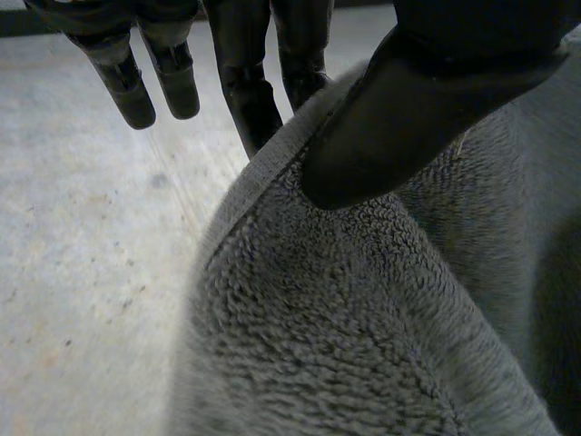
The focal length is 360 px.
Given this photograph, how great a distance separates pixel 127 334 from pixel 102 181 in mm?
381

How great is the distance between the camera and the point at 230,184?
2.803ft

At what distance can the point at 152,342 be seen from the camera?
61.2 centimetres

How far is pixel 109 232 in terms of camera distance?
2.402 feet

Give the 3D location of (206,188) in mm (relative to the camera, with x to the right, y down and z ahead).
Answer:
(-200, -77, 839)

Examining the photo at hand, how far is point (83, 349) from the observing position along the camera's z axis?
0.589m

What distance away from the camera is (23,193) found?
761 millimetres

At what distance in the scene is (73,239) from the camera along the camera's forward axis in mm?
710

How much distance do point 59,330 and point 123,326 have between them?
103 millimetres

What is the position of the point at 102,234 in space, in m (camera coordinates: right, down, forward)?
(-0.387, 0.028, 0.725)

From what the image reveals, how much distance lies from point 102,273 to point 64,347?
14.1cm

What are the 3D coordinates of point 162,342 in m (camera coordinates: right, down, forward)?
(-0.222, 0.211, 0.614)

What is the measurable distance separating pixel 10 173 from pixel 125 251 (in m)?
0.349

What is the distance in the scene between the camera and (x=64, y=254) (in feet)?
2.253

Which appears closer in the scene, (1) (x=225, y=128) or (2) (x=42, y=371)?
(2) (x=42, y=371)

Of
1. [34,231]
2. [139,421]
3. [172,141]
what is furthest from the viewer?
[172,141]

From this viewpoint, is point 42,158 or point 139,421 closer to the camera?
point 139,421

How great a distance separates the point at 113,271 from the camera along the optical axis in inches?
26.79

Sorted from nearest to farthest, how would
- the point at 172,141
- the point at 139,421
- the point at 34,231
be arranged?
the point at 139,421 → the point at 34,231 → the point at 172,141

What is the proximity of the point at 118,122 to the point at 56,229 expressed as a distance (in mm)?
353

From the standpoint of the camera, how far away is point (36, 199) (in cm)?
75.5

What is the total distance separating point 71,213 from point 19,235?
0.098m

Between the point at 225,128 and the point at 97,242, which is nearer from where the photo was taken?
the point at 97,242
